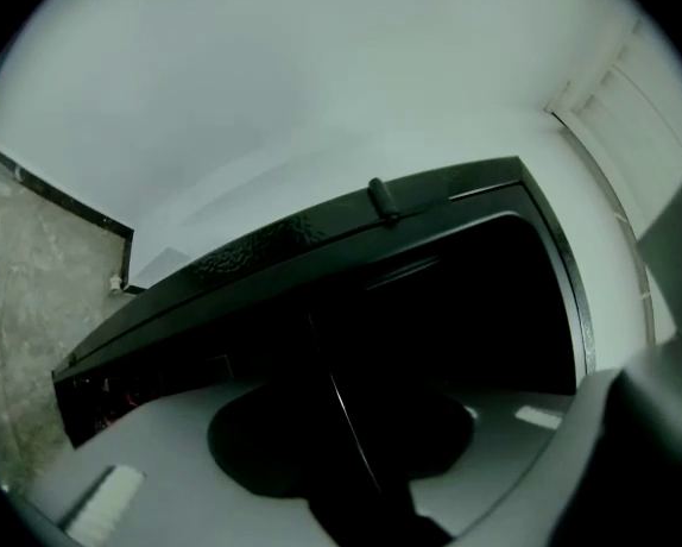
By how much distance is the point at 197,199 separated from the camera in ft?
1.835

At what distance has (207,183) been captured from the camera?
22.14 inches

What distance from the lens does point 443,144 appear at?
54.6 cm

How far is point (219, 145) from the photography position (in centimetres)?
48.5

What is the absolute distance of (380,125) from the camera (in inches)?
22.39

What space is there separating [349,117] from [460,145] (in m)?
0.444

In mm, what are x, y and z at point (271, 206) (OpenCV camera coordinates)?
(-228, -221, 552)

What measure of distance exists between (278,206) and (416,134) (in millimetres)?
578

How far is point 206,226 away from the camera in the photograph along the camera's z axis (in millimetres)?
560

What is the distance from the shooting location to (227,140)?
484mm

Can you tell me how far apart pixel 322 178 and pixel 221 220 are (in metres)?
0.381

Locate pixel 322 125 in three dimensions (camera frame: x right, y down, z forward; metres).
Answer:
(-0.071, -0.545, 0.555)

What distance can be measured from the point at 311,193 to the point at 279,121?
0.960 ft

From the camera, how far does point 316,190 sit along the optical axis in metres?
0.549

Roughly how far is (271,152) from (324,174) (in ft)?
0.751

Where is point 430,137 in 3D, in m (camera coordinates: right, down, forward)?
(0.341, -0.530, 0.554)

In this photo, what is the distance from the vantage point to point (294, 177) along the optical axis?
22.01 inches

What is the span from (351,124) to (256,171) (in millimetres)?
392
